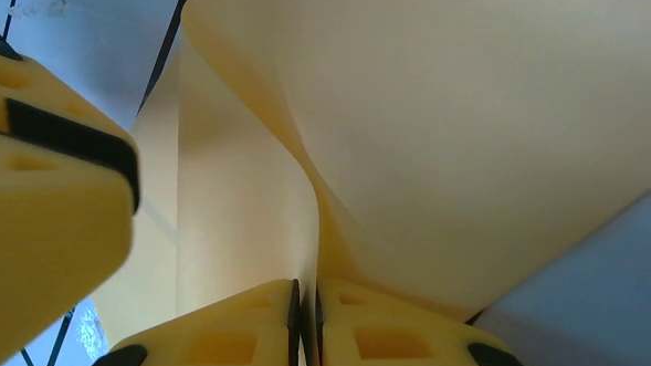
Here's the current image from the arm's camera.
| side shift to align with the yellow paper sheet located at column 416, row 52 | Right 0.020 m. |
| hand-cam up/down offset from the gripper's centerline to the yellow paper sheet located at column 416, row 52 | Up 0.050 m. |
| forward fingertip travel left to the yellow paper sheet located at column 416, row 52 | 0.013 m. |
